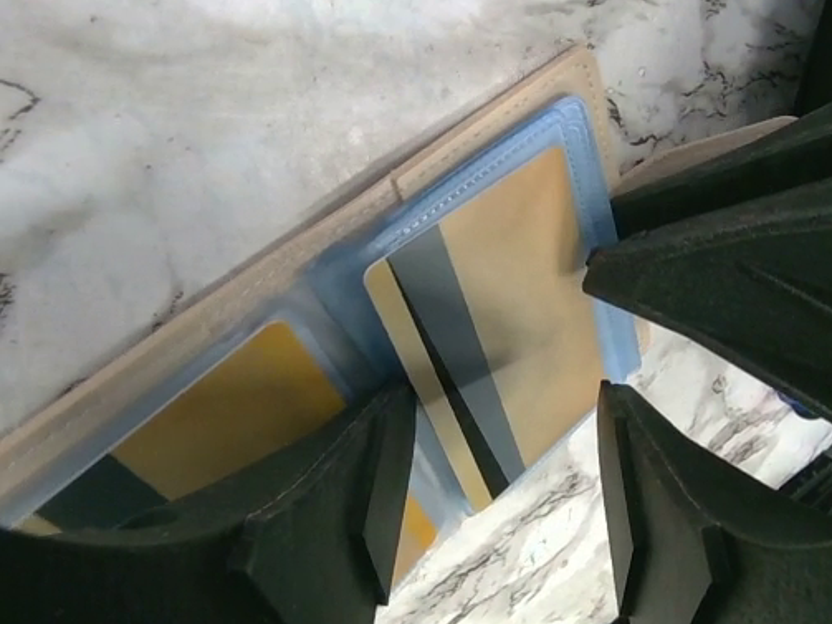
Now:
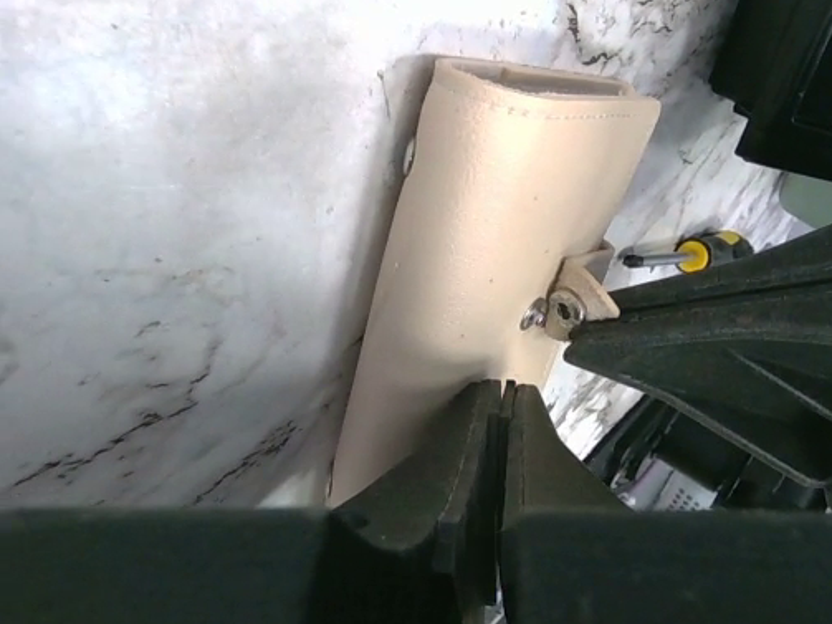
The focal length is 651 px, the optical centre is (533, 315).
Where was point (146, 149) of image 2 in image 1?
[285, 197]
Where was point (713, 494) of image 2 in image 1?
out of view
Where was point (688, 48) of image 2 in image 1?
hidden
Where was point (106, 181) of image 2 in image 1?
[261, 215]
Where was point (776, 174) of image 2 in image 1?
out of view
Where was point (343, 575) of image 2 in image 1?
on the gripper
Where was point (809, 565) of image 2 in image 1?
on the gripper
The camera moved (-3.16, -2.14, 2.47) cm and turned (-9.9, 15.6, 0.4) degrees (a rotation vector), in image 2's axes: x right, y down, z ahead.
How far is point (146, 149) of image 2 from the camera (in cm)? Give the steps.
Same point in image 1: (285, 197)
Lens distortion: small
Corrected for the turn = (285, 197) rotated by (9.9, -15.6, -0.4) degrees = (29, 47)
Disparity in x = 29 - 146 = -117 px
Pixels from centre = 29 - 533 = -504 px
Depth = (focal length · move right - pixels from centre · move ahead) / disparity = (651 · (-3.16) - (-504) · 2.47) / (-117) = (-2057.16 - (-1244.88)) / (-117) = -812.28 / (-117) = 6.9 cm
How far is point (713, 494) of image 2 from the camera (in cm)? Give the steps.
Same point in image 1: out of view, so can't triangulate
Depth ≈ 51.7 cm
